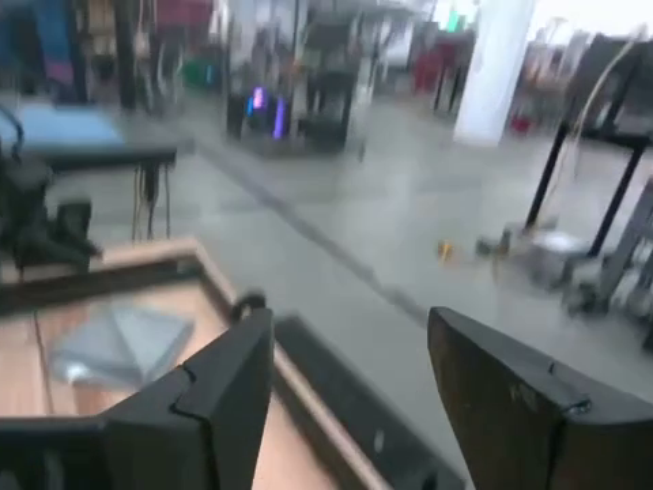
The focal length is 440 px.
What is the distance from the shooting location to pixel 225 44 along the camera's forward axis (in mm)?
5168

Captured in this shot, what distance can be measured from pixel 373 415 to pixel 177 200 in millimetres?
2875

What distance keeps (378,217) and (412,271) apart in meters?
0.866

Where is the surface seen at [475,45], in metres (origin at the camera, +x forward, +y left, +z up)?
(5.142, -1.710, 2.296)

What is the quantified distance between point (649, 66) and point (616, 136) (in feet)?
1.285

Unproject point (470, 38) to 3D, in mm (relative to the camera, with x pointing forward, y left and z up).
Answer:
(5379, -1724, 2485)

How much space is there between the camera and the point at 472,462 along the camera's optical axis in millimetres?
83

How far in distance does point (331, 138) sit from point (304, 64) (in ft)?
2.696

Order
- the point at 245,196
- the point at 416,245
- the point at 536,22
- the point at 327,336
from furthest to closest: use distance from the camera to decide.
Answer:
the point at 536,22
the point at 245,196
the point at 416,245
the point at 327,336

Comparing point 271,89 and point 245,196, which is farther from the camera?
point 271,89

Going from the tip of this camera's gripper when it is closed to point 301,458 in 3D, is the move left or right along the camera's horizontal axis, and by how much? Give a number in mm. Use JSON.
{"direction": "left", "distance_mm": 35}

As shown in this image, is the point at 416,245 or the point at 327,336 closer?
the point at 327,336

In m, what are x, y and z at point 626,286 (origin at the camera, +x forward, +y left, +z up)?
(2.785, -1.854, -0.258)

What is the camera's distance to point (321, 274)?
2663mm

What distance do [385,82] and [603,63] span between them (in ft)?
10.841

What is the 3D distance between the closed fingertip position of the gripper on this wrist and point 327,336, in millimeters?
2058

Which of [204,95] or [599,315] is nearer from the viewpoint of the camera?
[599,315]

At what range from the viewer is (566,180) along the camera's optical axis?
4776 mm

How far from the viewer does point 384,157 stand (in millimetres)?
5228

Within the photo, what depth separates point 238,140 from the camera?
509.9 cm

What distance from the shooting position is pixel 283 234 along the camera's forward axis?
10.147 ft

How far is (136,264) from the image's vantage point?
795mm

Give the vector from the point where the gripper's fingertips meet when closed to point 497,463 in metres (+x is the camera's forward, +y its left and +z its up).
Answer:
(-0.034, -0.023, -0.018)

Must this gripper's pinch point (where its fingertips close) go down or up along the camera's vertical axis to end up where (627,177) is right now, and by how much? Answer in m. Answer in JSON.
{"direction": "up", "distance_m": 0.444}

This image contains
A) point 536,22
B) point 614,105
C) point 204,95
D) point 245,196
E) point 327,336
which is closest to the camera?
point 327,336

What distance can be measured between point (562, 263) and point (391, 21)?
360.2 cm

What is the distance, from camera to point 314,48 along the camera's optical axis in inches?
183.49
